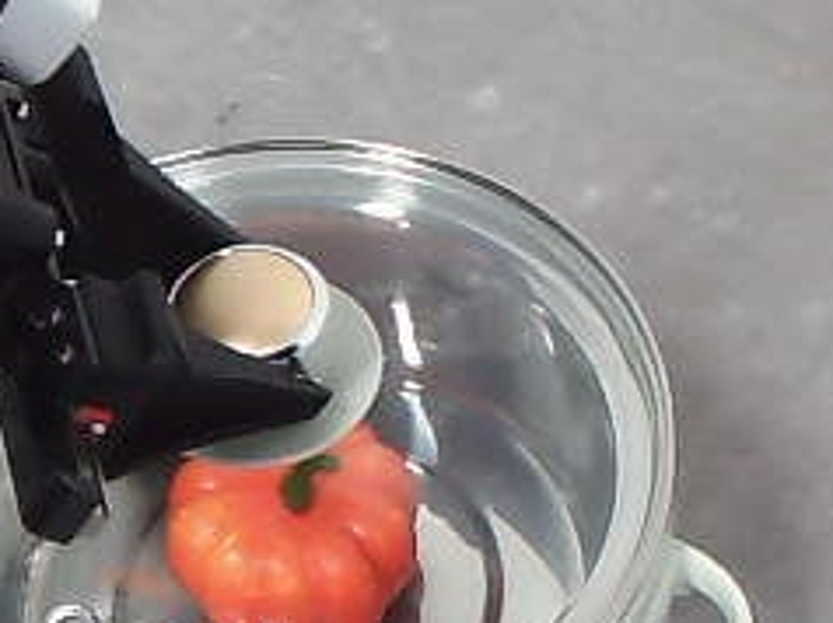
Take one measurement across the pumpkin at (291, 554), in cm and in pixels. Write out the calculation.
True span ≈ 8.0 cm
Edges: (175, 580), (418, 526)
Span in pixels = √((418 - 175)² + (580 - 526)²) = 249 px
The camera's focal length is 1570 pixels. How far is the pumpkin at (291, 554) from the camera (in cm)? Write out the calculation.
Distance from the camera = focal length × true span / span in pixels = 1570 × 8.0 / 249 = 50.4 cm
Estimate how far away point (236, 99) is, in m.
0.745
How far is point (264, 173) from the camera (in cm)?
52.0
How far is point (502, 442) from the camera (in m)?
0.560
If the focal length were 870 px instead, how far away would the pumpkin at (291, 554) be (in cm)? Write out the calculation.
Distance from the camera = focal length × true span / span in pixels = 870 × 8.0 / 249 = 28.0 cm
